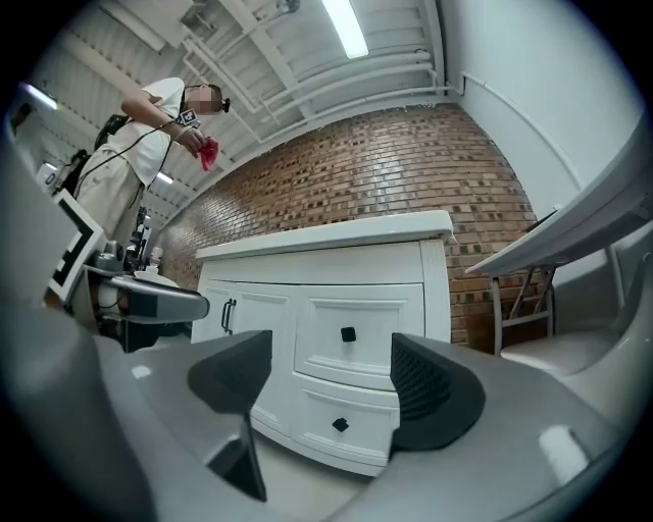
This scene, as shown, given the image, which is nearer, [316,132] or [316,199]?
[316,199]

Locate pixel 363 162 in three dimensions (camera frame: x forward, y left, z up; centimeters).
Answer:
(94.6, -24.2, 66.6)

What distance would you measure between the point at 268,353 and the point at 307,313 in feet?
0.915

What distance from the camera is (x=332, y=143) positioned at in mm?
1142

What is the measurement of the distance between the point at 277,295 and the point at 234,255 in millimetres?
244

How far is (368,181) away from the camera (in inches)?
34.94

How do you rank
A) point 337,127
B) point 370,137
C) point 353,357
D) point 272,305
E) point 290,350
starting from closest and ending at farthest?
point 353,357
point 290,350
point 272,305
point 370,137
point 337,127

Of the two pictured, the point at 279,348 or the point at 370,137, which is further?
the point at 370,137

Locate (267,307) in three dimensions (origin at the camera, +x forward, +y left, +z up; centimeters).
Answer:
(40.5, 17.0, -13.5)

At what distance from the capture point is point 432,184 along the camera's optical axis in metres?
0.715

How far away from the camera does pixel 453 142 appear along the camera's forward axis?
0.703m

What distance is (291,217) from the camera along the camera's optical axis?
3.516 ft

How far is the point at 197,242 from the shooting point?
1.723 metres

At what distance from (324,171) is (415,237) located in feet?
3.327

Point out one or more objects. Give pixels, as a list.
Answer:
- person (154, 134)

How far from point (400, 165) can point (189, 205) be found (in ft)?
12.775

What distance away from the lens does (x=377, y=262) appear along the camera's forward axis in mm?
319

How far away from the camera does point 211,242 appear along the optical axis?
1509 millimetres
